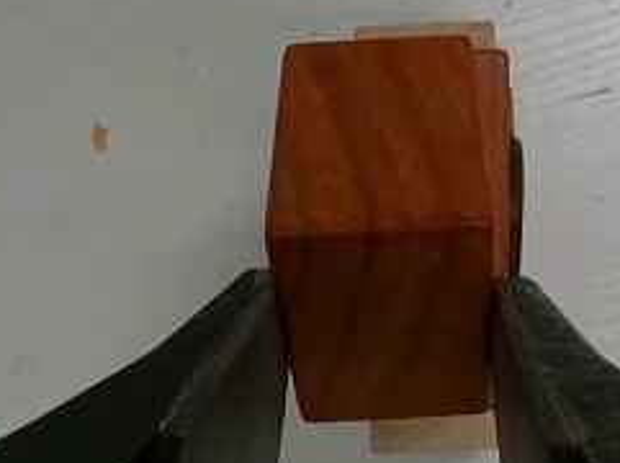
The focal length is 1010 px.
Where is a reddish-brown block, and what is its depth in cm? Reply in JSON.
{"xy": [382, 222], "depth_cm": 12.9}
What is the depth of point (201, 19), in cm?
24.4
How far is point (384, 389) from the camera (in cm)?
14.9
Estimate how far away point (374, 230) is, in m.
0.129
